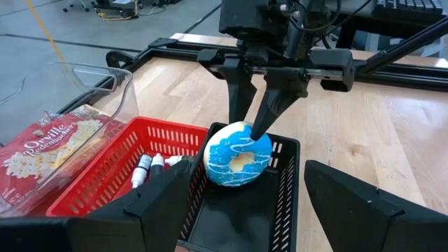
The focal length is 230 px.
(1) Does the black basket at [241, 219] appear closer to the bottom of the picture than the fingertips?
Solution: yes
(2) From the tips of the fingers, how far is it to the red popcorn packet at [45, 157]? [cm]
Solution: 26.9
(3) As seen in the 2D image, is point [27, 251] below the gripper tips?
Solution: yes
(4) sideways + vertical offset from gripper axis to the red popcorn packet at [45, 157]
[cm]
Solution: left 22.1 and down 6.6
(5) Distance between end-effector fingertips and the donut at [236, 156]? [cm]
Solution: 14.4
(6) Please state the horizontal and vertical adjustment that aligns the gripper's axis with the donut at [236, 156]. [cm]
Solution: right 0.2 and down 6.0
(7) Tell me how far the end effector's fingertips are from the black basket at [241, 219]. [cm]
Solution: 16.6
